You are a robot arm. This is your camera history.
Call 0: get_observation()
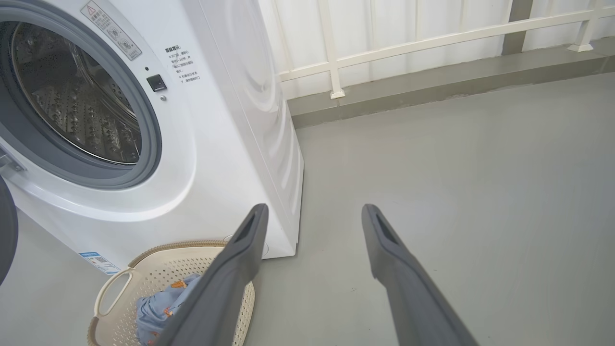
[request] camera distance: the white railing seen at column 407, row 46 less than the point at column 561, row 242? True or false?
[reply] False
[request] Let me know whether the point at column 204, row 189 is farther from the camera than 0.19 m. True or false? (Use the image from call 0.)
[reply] True
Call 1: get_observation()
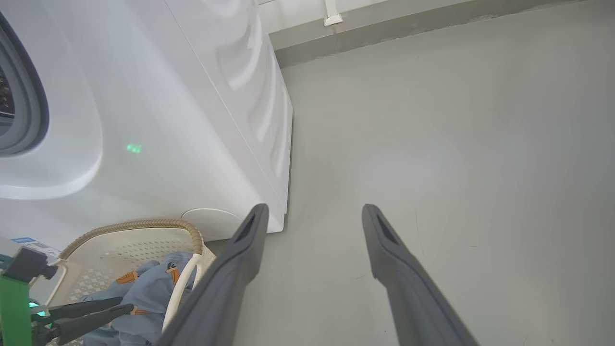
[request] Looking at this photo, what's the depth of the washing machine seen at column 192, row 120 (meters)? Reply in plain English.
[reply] Roughly 0.241 m.
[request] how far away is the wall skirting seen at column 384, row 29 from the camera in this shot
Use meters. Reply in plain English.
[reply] It's about 0.828 m away.
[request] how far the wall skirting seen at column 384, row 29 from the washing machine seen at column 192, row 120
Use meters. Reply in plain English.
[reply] Best guess: 0.837 m.
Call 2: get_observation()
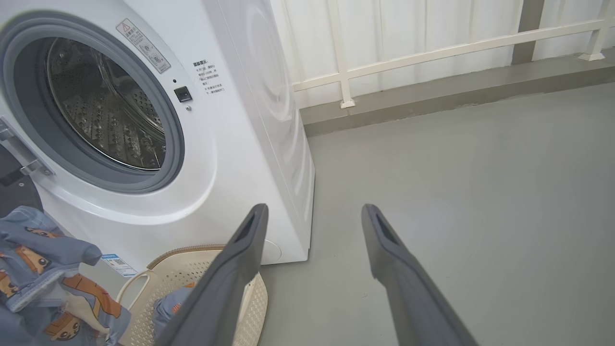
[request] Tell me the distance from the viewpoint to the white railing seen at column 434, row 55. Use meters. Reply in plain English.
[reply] About 1.047 m.
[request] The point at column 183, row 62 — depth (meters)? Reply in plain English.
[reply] I'd say 0.326 m.
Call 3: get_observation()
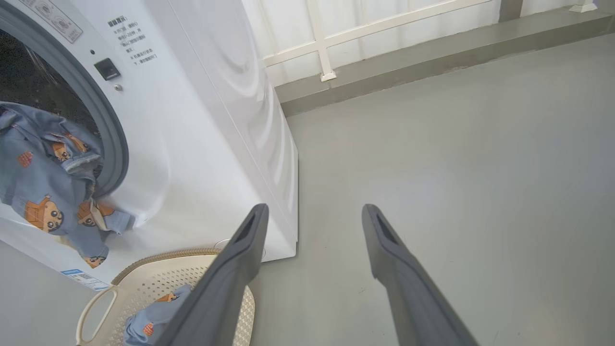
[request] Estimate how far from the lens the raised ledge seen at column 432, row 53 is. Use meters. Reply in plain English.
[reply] 0.987 m.
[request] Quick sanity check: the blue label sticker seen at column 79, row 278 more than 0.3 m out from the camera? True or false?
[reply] True
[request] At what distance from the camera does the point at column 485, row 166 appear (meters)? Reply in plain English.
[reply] Estimated at 0.561 m.
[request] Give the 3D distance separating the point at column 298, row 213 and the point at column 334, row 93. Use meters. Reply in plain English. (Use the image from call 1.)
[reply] Roughly 0.422 m in a straight line.
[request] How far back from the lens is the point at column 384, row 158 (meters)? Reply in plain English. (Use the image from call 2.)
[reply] 0.872 m from the camera.
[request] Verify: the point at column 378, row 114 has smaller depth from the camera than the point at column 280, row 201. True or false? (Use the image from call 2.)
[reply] False
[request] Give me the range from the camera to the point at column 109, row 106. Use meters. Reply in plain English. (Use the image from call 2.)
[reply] 0.578 m from the camera.
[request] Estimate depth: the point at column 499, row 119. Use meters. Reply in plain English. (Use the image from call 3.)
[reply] 0.670 m or so.
